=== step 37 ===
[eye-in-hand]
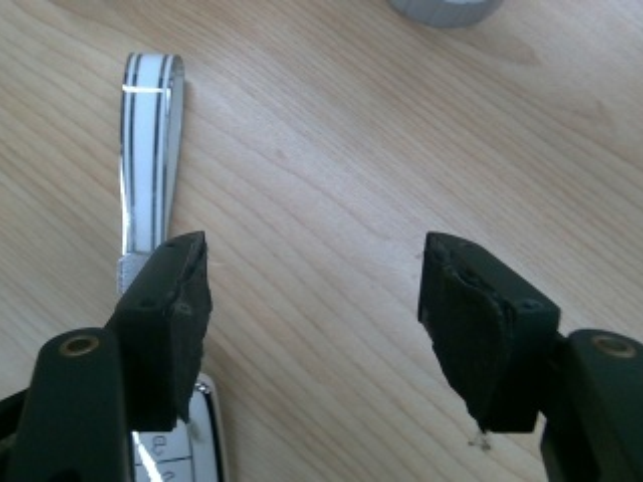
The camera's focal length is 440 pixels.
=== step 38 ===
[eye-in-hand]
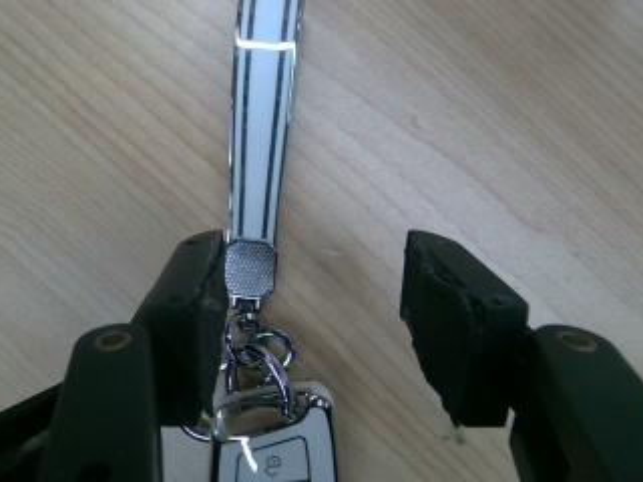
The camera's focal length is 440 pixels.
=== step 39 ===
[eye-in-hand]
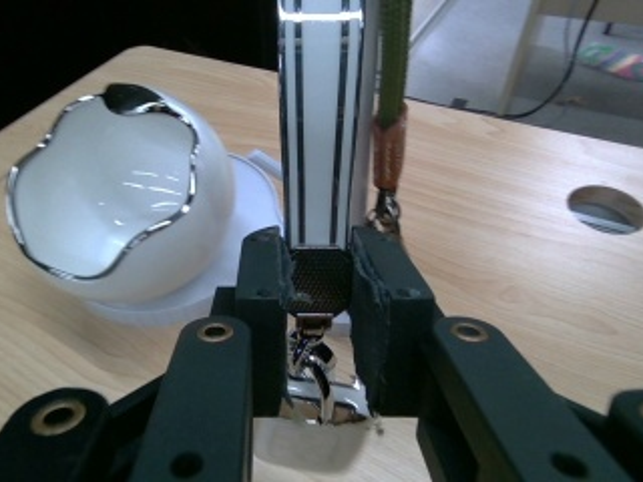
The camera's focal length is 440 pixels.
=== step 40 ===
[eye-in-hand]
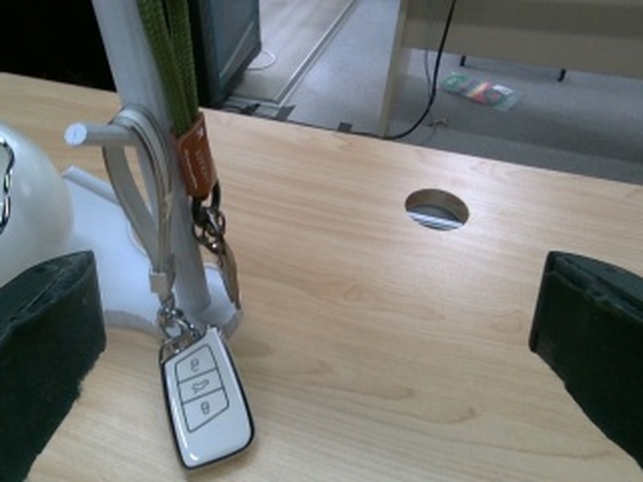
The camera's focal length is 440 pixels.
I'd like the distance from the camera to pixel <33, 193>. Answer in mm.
210 millimetres.
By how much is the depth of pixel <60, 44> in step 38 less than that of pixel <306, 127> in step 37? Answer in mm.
41 millimetres.
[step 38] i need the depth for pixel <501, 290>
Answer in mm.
79 millimetres.
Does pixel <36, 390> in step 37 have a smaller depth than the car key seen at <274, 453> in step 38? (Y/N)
Y.
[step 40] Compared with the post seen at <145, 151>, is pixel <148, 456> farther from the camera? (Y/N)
Y.
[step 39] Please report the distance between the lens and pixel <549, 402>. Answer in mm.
59 millimetres.
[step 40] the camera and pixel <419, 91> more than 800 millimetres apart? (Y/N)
Y.
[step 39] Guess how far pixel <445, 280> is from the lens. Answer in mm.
291 millimetres.
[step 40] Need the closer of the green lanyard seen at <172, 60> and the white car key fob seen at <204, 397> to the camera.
The green lanyard.
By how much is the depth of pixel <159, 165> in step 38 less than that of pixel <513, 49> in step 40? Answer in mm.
1143 millimetres.
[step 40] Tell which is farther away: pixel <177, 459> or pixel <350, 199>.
Pixel <350, 199>.
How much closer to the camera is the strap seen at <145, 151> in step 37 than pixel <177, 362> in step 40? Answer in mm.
74 millimetres.
